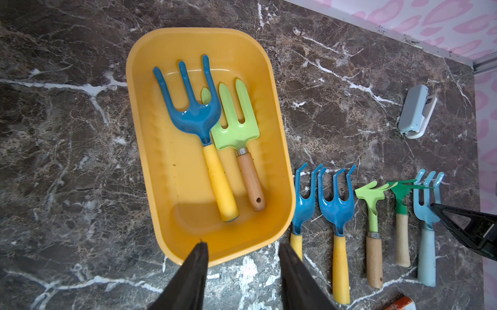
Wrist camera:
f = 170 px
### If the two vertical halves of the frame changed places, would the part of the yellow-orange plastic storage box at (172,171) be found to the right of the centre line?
yes

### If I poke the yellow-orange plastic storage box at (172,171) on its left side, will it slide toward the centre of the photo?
yes

